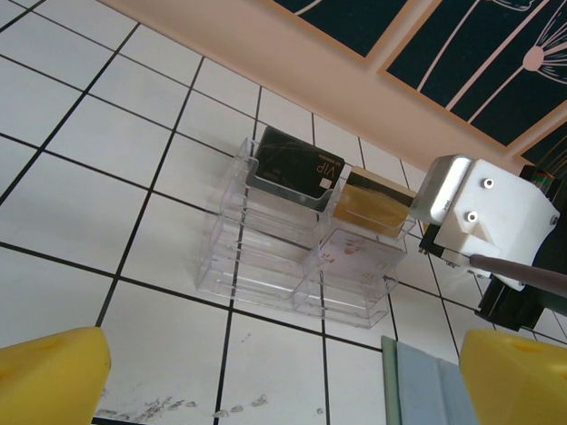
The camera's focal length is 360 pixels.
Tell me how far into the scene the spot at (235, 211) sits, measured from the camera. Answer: 0.392 m.
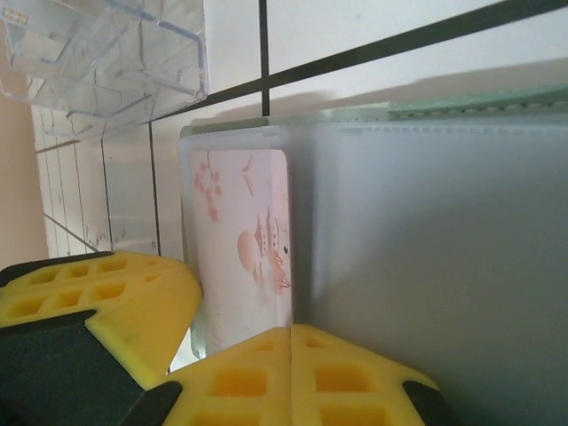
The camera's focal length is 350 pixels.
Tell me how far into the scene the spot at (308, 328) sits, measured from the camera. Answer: 0.086 m.
